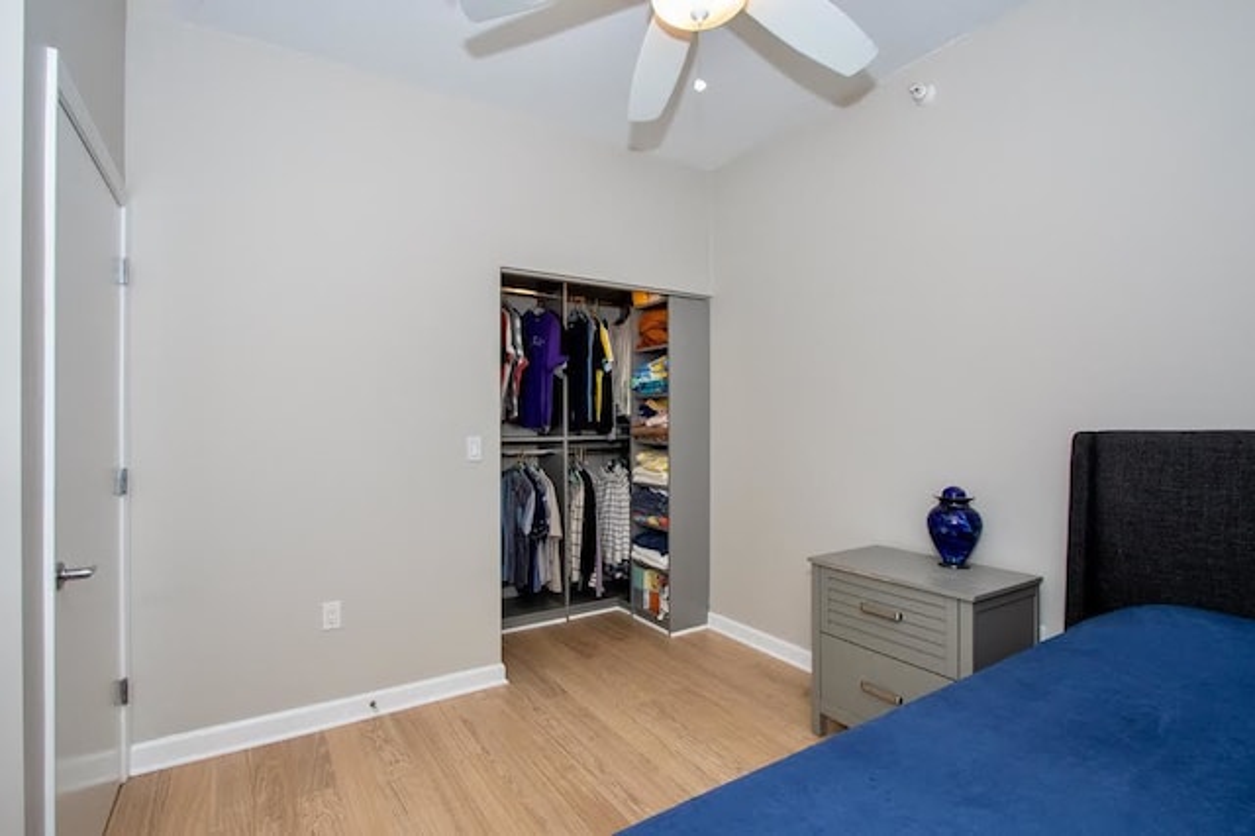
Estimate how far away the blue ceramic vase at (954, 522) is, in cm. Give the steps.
Edge pixels: (954, 485), (954, 568)
Real size ≈ 30.9 cm
Size in pixels = 568 − 485 = 83 px
Focal length ≈ 610 px
Distance = focal length × real size / size in pixels = 610 × 30.9 / 83 = 227.1 cm
